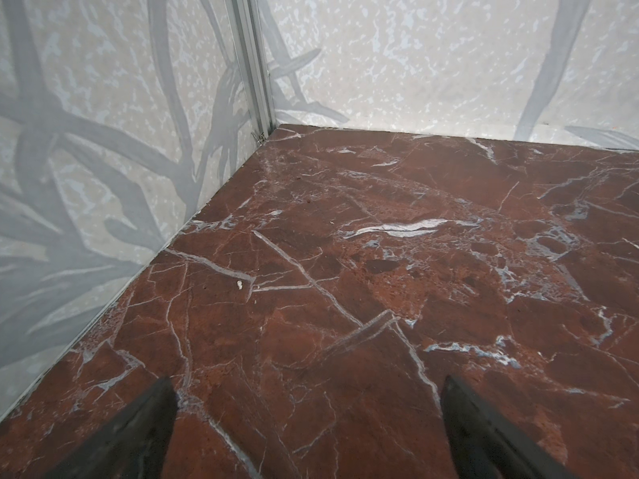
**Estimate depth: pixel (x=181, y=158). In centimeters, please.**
34.3cm.

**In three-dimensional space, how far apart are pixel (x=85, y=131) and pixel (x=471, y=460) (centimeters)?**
Around 34.2cm.

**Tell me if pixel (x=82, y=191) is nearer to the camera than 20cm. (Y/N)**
N

